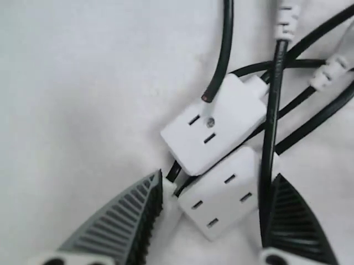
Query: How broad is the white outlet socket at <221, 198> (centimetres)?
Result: Just about 3.0 cm.
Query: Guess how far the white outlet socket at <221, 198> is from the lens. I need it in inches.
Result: Estimated at 5.2 in.
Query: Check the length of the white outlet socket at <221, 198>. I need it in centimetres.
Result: Around 4.5 cm long.
